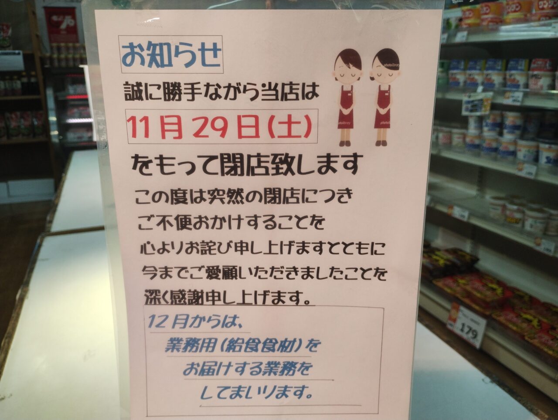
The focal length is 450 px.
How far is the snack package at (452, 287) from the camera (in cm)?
232.4
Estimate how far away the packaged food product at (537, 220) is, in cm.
194.9
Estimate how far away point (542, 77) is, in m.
1.788
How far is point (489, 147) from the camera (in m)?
2.057
